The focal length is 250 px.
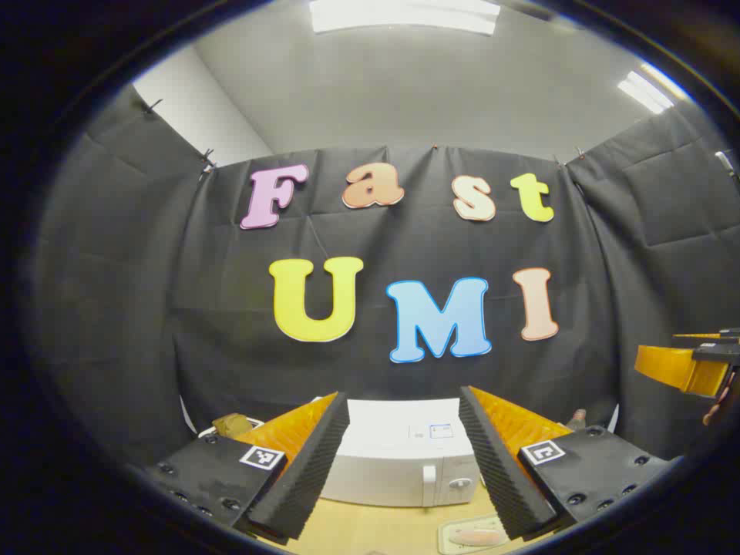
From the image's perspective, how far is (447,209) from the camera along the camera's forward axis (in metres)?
0.923

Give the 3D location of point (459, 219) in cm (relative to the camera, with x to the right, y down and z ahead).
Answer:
(34.8, -26.5, 90.5)

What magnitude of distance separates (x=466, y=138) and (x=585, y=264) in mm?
2032

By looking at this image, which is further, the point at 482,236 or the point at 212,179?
the point at 212,179

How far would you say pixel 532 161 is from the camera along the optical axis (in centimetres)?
98.4

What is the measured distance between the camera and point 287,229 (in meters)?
0.949

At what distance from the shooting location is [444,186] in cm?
95.7

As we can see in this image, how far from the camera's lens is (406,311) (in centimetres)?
82.8

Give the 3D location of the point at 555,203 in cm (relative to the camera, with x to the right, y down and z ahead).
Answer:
(89.2, -42.8, 90.4)

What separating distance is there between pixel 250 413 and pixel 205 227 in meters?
0.918

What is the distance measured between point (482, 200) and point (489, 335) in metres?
0.637

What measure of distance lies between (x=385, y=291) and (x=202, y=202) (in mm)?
1027

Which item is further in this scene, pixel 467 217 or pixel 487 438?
pixel 467 217

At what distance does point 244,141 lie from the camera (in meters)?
1.951

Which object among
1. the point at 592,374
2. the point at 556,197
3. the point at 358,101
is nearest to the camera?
the point at 592,374

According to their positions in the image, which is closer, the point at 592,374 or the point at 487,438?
the point at 487,438

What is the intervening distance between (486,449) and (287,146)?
331.8 centimetres

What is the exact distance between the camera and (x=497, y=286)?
82.6cm

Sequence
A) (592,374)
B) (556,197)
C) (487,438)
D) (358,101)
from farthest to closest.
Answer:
(358,101), (556,197), (592,374), (487,438)

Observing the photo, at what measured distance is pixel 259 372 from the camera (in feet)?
2.590

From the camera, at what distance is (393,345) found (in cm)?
81.1

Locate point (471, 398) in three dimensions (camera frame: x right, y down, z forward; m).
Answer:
(0.058, 0.083, 0.121)

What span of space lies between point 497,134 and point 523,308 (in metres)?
2.199
